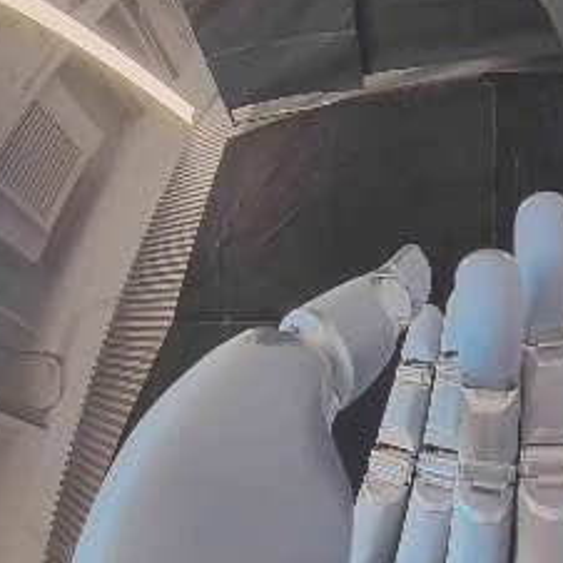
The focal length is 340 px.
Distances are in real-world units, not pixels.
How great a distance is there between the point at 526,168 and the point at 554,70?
427mm

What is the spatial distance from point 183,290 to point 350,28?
898mm

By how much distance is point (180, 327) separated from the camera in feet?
3.577

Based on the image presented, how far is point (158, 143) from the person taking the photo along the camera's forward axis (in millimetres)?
1967

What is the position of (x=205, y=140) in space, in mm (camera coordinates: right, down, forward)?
(-372, -559, 1647)

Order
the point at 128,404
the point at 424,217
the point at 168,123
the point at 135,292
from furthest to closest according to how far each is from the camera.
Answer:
1. the point at 168,123
2. the point at 135,292
3. the point at 128,404
4. the point at 424,217

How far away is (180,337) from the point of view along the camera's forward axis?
1.065 metres

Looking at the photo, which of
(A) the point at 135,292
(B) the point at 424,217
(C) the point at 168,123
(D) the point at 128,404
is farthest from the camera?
(C) the point at 168,123

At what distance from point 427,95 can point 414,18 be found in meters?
0.214

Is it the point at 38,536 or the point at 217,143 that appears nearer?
the point at 38,536

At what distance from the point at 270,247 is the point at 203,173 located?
635 millimetres

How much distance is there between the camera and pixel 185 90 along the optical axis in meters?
2.149

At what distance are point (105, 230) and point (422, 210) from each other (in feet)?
5.200

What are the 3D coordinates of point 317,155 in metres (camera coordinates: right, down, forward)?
(0.115, -0.342, 1.138)

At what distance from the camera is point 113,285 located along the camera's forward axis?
1.451 m

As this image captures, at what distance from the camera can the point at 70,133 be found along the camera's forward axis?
174.5 cm

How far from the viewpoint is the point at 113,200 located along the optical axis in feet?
6.116

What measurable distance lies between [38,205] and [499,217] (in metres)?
2.004

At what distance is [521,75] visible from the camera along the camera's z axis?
2.930ft

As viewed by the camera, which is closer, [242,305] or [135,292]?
[242,305]

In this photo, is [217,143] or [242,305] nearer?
[242,305]

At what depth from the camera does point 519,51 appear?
897mm

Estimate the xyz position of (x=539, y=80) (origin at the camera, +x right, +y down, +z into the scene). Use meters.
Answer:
(0.780, -0.570, 0.853)
